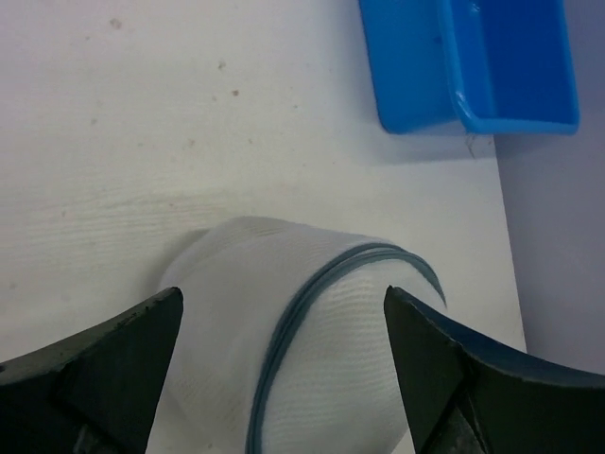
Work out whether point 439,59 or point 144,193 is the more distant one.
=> The more distant is point 439,59.
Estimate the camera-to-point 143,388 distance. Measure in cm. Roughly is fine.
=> The camera is 11 cm from point 143,388.
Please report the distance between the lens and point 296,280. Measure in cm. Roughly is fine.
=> Maybe 18 cm.
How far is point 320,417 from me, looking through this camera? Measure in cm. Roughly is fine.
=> Maybe 18 cm.
